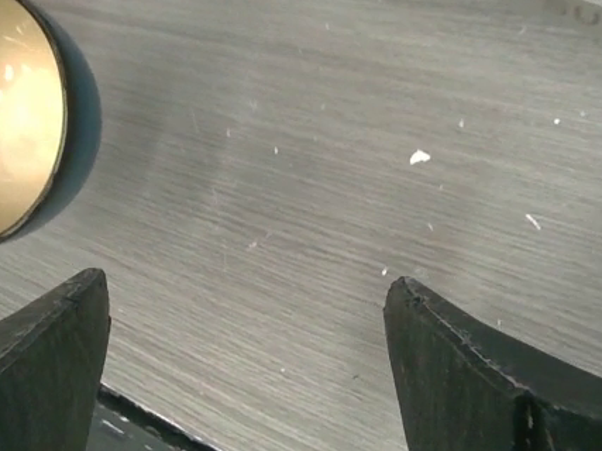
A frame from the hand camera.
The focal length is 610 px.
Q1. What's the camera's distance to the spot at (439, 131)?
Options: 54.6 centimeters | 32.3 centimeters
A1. 32.3 centimeters

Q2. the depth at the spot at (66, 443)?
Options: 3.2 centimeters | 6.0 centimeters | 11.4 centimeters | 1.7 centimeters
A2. 11.4 centimeters

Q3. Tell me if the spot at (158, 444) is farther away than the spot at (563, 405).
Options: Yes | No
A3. Yes

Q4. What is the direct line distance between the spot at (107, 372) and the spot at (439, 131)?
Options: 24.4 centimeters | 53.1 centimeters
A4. 24.4 centimeters

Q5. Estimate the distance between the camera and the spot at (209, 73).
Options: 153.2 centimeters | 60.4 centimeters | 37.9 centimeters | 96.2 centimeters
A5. 37.9 centimeters

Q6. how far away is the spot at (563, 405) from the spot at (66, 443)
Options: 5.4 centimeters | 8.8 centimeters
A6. 8.8 centimeters

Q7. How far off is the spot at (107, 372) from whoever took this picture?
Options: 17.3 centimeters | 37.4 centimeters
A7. 37.4 centimeters

